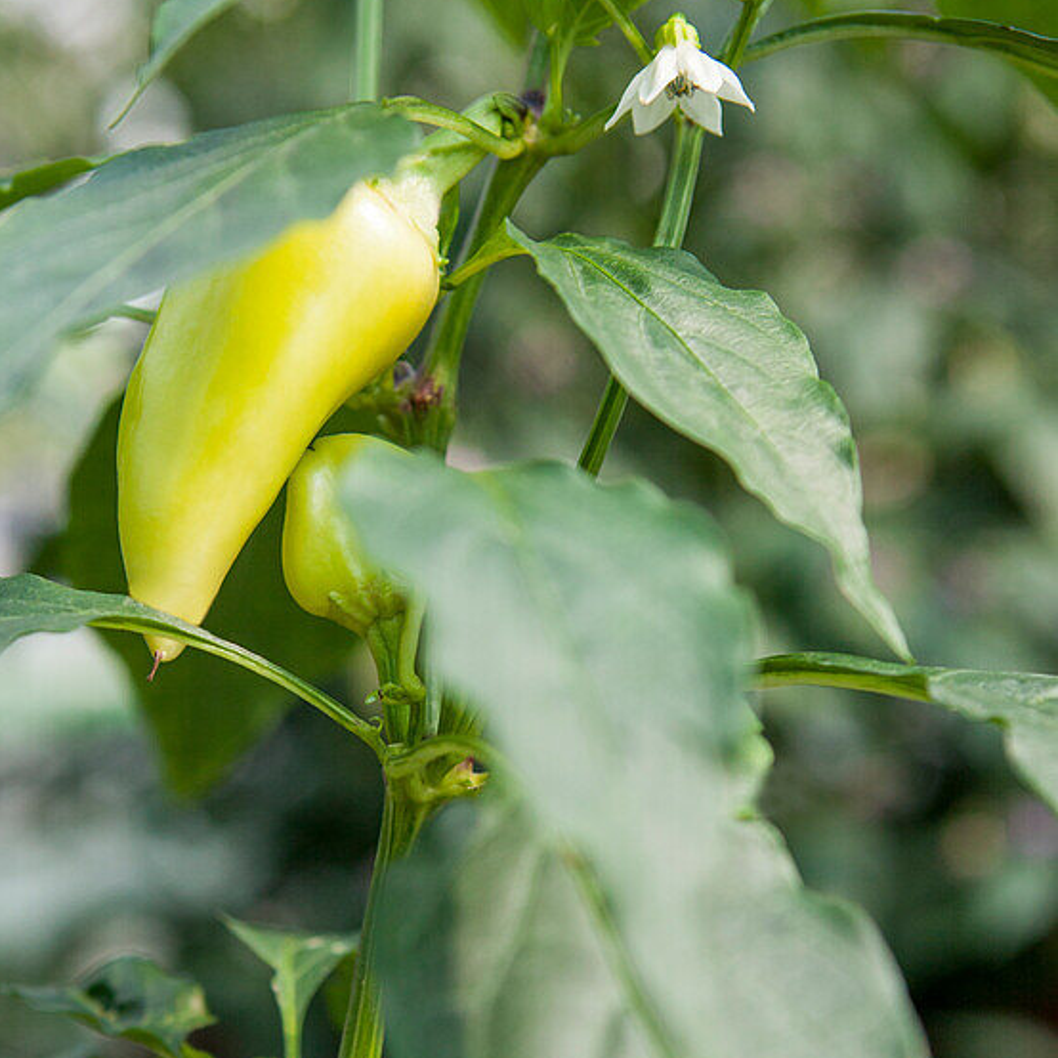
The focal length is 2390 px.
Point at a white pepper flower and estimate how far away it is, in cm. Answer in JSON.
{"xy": [680, 84], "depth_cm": 40.0}
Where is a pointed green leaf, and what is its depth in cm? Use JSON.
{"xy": [657, 995], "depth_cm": 27.3}
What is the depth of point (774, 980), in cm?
28.4
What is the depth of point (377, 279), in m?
0.343
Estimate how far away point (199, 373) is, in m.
0.342
